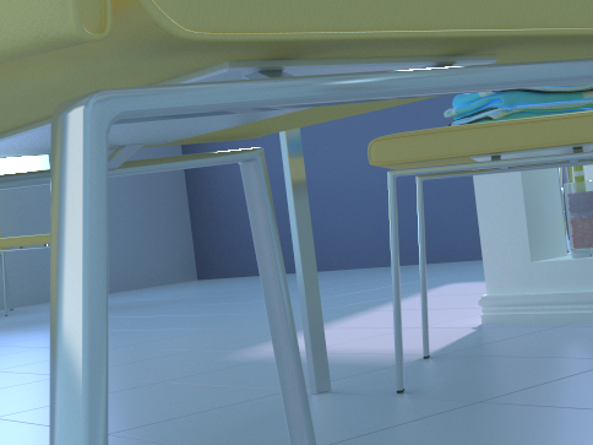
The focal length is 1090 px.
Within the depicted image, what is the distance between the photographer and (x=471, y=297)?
3.20 metres

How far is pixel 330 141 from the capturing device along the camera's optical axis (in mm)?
6016

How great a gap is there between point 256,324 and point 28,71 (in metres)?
2.74

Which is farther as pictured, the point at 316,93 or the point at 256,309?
the point at 256,309

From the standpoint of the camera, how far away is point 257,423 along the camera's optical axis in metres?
1.49

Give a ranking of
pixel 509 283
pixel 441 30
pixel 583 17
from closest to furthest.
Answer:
pixel 441 30, pixel 583 17, pixel 509 283

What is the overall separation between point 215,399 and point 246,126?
3.52 feet

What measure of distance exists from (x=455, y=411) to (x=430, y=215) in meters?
4.12

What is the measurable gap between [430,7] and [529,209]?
1.96 metres

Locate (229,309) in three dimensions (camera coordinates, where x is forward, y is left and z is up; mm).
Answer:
(3894, 241, -313)

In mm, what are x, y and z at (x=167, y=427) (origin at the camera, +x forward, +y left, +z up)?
(1545, 186, -295)

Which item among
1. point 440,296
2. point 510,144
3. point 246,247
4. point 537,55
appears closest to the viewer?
point 537,55

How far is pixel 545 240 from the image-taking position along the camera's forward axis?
2.39 m

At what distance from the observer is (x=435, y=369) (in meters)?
1.82

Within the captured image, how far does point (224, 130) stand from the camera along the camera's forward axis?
765 millimetres

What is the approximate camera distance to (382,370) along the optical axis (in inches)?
73.9

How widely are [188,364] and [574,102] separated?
3.37 ft

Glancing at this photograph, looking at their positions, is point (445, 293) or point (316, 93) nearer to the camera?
point (316, 93)

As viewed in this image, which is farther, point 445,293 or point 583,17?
point 445,293

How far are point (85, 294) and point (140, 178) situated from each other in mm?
6606

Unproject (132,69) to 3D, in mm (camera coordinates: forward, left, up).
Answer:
(417, 63, 59)

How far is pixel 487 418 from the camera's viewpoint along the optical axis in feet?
4.44

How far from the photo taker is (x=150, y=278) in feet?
22.5
